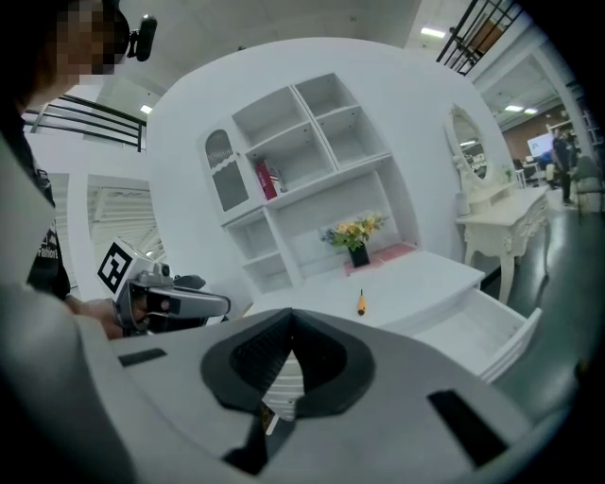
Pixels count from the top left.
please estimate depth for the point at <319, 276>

0.893 m

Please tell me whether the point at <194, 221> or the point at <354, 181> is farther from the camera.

the point at <194, 221>

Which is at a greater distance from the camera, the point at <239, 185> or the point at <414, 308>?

the point at <239, 185>

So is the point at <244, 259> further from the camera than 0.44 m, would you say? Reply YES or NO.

YES

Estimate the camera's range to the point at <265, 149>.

0.733 m

